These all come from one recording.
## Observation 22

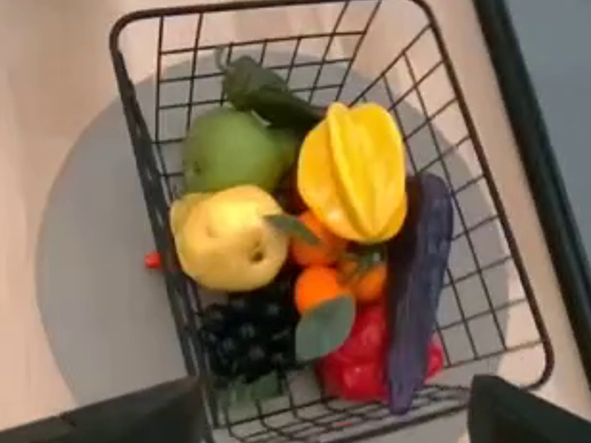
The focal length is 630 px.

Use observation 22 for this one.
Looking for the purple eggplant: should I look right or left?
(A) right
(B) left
(A)
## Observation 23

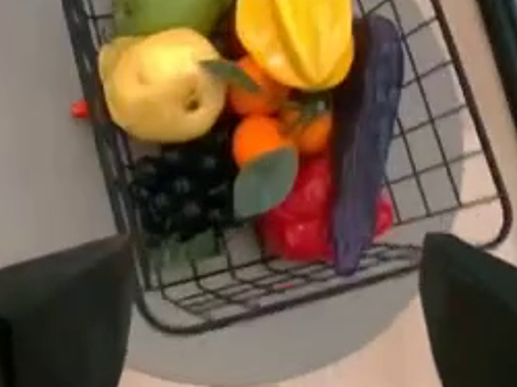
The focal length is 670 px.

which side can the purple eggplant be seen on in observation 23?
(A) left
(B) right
(B)
